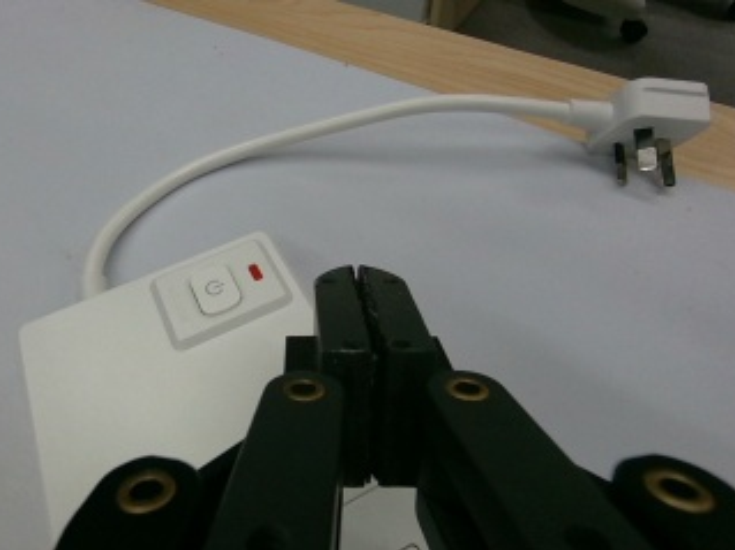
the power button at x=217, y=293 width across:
12 mm.
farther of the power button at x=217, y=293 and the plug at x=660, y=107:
The plug.
